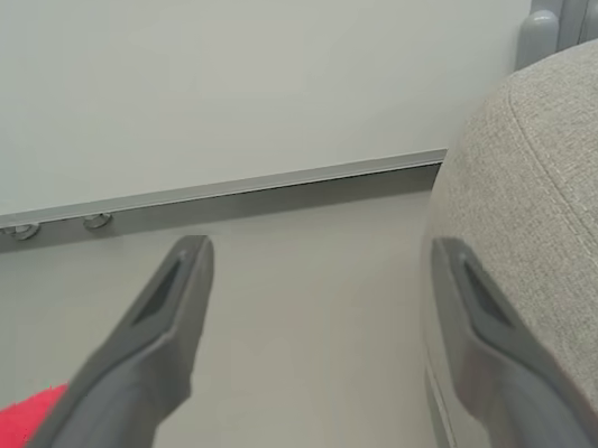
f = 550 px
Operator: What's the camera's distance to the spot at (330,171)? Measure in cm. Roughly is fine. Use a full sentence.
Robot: The distance between the lens and the spot at (330,171) is 68 centimetres.
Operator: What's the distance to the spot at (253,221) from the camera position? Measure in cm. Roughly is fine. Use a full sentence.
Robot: The estimated depth of the spot at (253,221) from the camera is 73 centimetres.
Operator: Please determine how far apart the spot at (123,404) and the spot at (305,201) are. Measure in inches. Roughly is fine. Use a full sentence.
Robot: The distance from the spot at (123,404) to the spot at (305,201) is 27 inches.
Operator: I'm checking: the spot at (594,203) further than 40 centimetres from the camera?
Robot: no
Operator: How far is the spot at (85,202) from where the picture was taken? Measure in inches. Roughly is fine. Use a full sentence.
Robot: The spot at (85,202) has a depth from the camera of 27 inches.
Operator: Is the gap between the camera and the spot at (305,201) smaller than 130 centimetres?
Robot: yes
